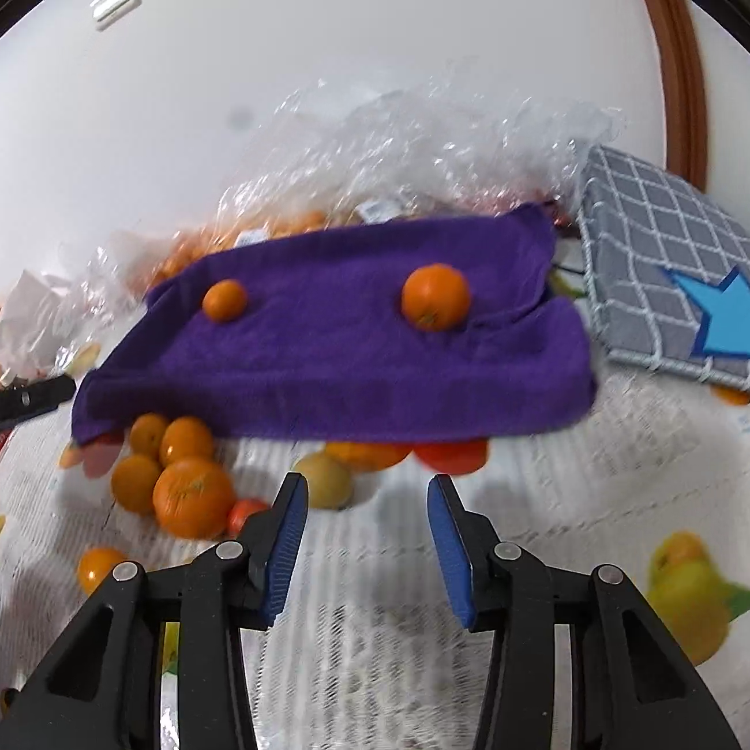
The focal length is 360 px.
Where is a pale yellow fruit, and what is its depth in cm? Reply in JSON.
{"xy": [327, 480], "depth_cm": 14.8}
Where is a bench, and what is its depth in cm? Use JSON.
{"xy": [619, 460], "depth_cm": 13.8}
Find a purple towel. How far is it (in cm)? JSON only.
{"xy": [352, 357], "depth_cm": 22.5}
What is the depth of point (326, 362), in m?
0.23
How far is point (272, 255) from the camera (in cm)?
33.5
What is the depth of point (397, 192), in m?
0.33
